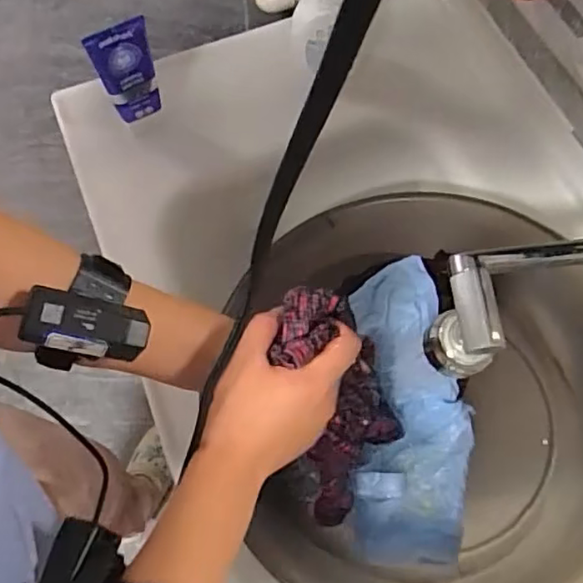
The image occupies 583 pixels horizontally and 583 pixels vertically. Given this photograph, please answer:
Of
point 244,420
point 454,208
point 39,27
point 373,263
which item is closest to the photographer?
point 244,420

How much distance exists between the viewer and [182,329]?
0.42 meters

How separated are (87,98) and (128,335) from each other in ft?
1.33

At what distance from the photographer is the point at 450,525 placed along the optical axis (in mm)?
554

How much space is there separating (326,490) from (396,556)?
0.288ft

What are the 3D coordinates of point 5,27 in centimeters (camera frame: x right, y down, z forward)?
(-37.1, -34.3, 75.0)

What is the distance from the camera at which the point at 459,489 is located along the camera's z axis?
57.4 cm

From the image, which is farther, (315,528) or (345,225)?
(345,225)

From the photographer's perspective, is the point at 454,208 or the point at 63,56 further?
the point at 63,56

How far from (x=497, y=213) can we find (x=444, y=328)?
0.18 m

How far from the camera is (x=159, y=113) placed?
663 mm

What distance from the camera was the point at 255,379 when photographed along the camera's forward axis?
377mm

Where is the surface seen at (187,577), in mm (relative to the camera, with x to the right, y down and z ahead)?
(-57, 155, 329)

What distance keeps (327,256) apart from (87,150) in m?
0.30

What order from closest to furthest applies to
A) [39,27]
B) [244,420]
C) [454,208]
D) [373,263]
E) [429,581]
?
[244,420]
[429,581]
[454,208]
[373,263]
[39,27]

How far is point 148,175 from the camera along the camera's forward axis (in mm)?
677

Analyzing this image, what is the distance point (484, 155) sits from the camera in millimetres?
685

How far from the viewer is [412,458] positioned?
1.907ft

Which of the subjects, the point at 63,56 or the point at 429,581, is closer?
the point at 429,581

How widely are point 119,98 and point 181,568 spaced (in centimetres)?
45.2

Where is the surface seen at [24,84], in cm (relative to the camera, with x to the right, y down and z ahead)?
(-37.8, -29.3, 82.3)

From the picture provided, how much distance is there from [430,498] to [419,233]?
0.844 ft

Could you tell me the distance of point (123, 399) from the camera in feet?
4.58
